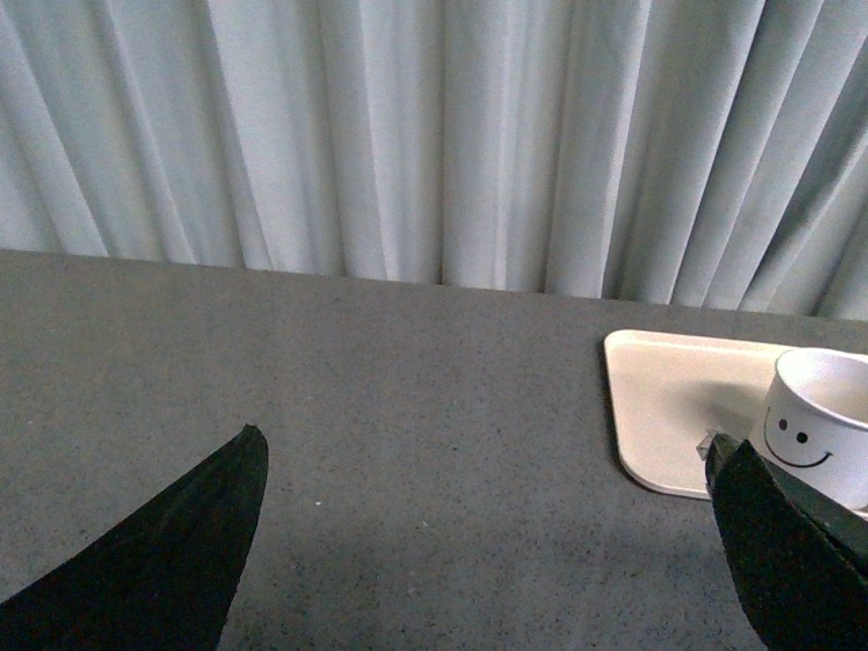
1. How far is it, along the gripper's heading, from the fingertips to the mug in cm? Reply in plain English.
Approx. 20 centimeters.
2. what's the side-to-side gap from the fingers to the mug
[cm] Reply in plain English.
That's 25 centimeters to the right.
